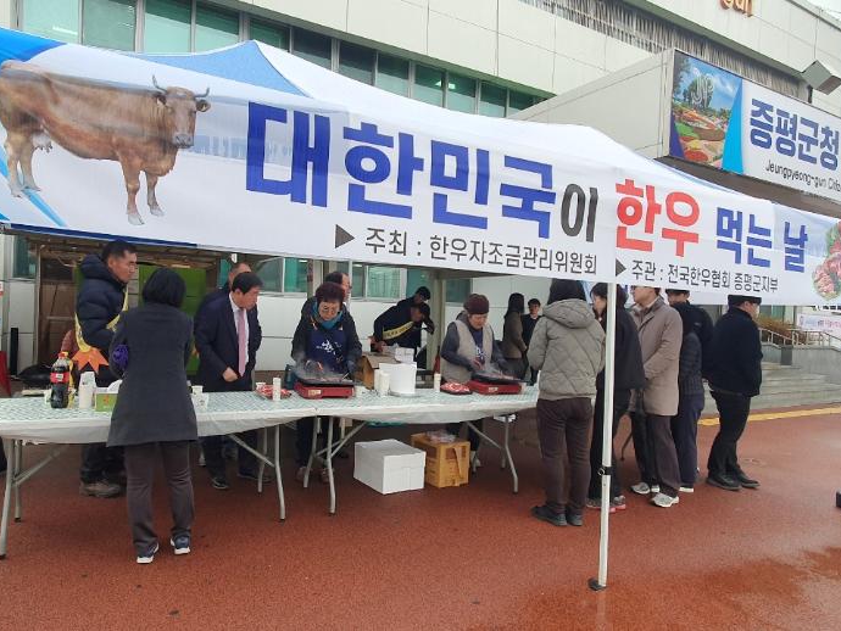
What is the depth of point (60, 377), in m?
3.232
